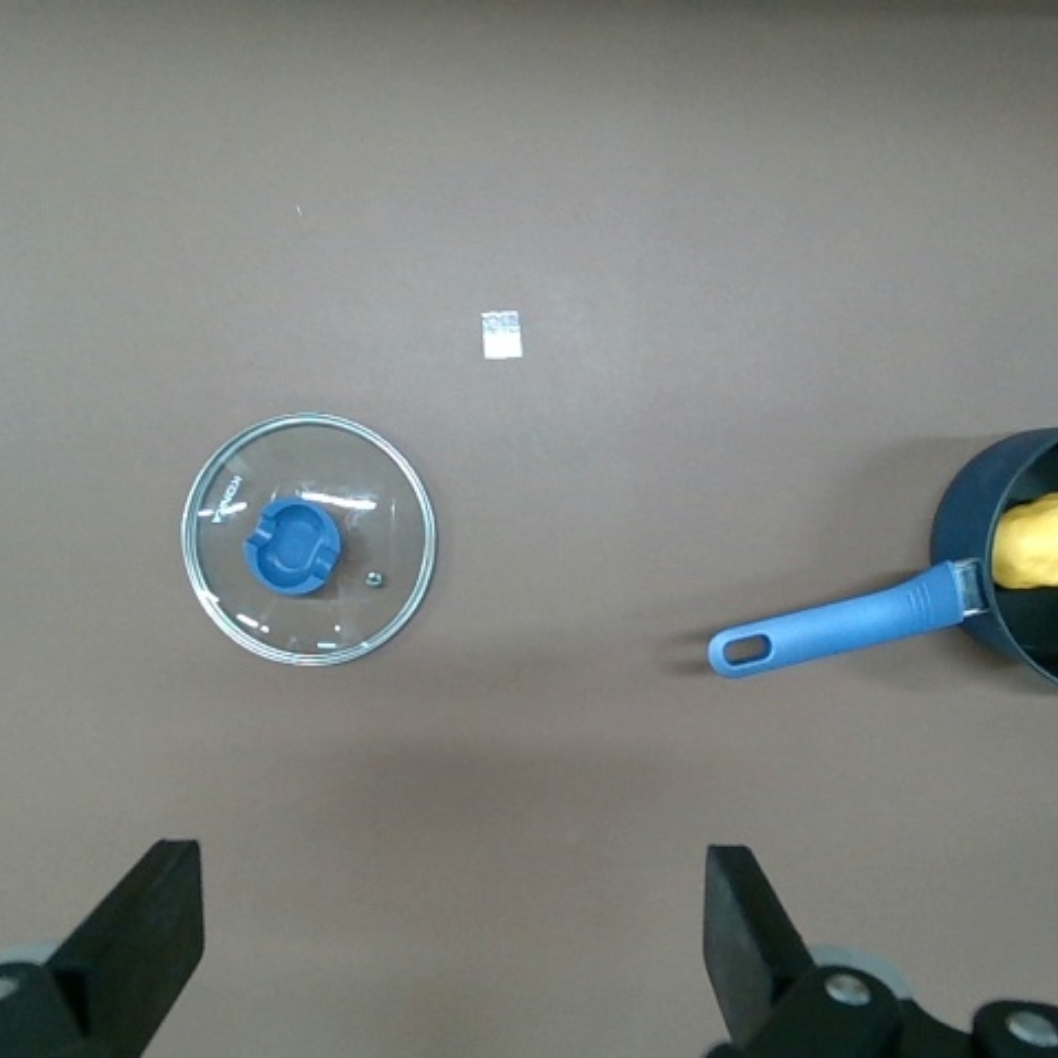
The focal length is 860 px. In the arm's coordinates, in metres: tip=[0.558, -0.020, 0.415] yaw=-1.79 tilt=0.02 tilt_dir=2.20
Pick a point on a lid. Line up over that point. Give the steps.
Lid: at (307, 567)
Where the gripper would land: (506, 564)
Gap right in the picture ≈ -0.125 m
Gap up in the picture ≈ 0.007 m
Picture right, in the arm's axes = (cos(yaw), sin(yaw)) = (cos(-1.79), sin(-1.79)) = (-0.217, -0.976)
Picture up, in the arm's axes = (-sin(yaw), cos(yaw)) = (0.976, -0.217)
Move = gap right · picture right + gap up · picture up = -0.125 · (-0.217, -0.976) + 0.007 · (0.976, -0.217) = (0.034, 0.120) m
Goal = tip + move = (0.558, -0.020) + (0.034, 0.120) = (0.592, 0.100) m
Length of the move = √(0.034² + 0.120²) = 0.125 m
Lined up to begin with (within 0.02 m)? 0.125 ≥ 0.02, so no
